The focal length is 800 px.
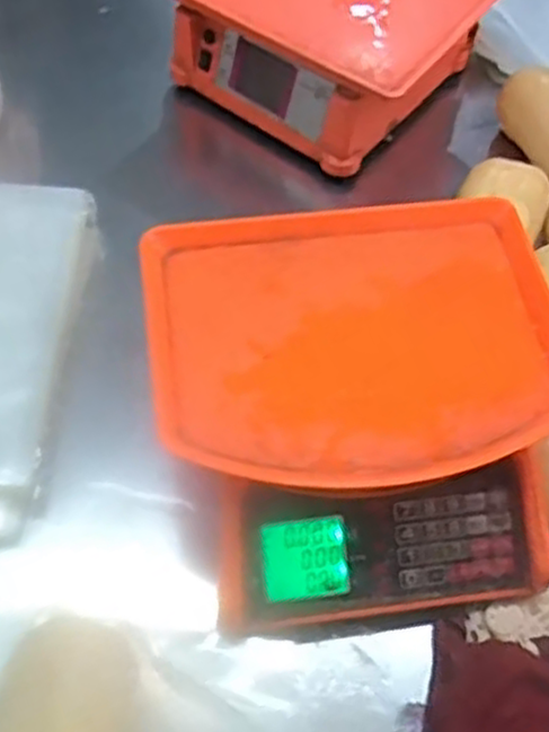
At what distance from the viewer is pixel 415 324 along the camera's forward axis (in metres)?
0.572

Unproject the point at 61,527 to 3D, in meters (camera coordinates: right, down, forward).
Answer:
(-0.158, 0.120, 0.593)

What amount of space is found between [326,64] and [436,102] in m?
0.203

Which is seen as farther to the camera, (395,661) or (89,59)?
(89,59)

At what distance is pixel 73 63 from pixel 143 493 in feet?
2.207

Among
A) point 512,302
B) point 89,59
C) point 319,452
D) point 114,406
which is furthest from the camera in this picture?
point 89,59

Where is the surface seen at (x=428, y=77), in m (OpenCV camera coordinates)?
(0.160, -0.299, 0.835)

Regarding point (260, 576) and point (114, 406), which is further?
point (114, 406)

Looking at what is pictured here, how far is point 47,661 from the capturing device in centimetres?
46.2

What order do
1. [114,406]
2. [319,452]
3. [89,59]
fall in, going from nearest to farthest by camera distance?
[319,452] < [114,406] < [89,59]

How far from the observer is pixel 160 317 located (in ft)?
1.825

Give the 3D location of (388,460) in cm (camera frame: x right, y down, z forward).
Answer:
(7.2, 6.0, 51.4)

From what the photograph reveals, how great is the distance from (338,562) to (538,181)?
0.384 metres

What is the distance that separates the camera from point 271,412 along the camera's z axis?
53.1 centimetres

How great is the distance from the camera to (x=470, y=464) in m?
0.513

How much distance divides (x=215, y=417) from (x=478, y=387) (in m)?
0.178

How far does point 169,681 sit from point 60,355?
0.927 feet

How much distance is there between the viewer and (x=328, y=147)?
75.8 centimetres

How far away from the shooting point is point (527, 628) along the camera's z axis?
0.568 meters

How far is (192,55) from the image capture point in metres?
0.802

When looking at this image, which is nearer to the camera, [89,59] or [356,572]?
[356,572]

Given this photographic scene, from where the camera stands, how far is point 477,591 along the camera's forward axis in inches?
22.20

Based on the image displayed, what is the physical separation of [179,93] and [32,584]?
1.727ft
